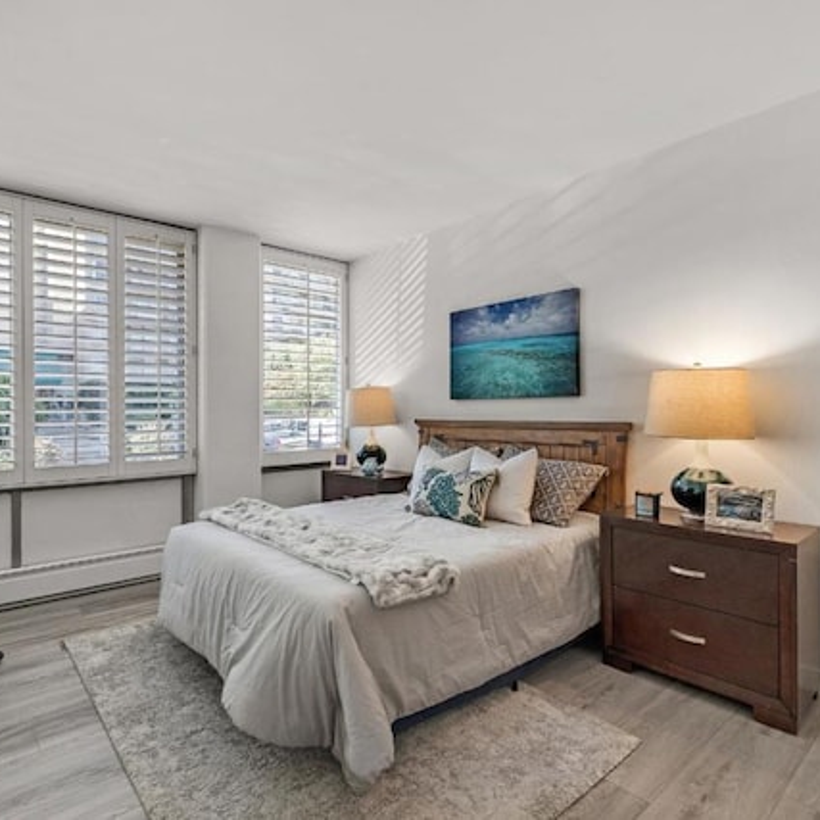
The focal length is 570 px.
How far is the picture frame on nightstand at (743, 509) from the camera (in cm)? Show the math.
Edges: (704, 504), (774, 512)
True size ≈ 29.8 cm
Apparent size = √((774 - 704)² + (512 - 504)²) = 70 px
Distance from the camera = focal length · true size / apparent size = 570 · 29.8 / 70 = 242.7 cm
